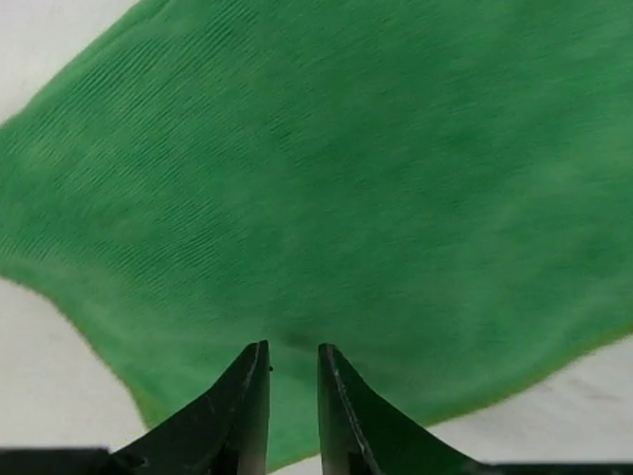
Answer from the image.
For this image, determine the depth of point x=579, y=71.
A. 273 mm
B. 149 mm
=> B
Depth estimate for point x=76, y=230, please.
A. 314 mm
B. 178 mm
C. 101 mm
D. 554 mm
=> B
I'm trying to figure out how much farther back point x=287, y=369 is than point x=106, y=121. Any idea?
A. 25 mm
B. 41 mm
=> A
Judge whether point x=623, y=316 lies more than 360 mm away from the camera.
A. Yes
B. No
=> B
Find out if point x=414, y=269 is farther than 300 mm from the camera
A. No
B. Yes
=> A
In this image, is point x=58, y=391 over 400 mm away from the camera?
A. Yes
B. No
=> B
How far do you reckon point x=579, y=71 is from point x=414, y=269?
A. 148 mm
B. 68 mm
C. 31 mm
D. 326 mm
=> B
What's the as-the-crow-flies distance from point x=287, y=369 to point x=58, y=391?
A. 204 mm
B. 99 mm
=> B
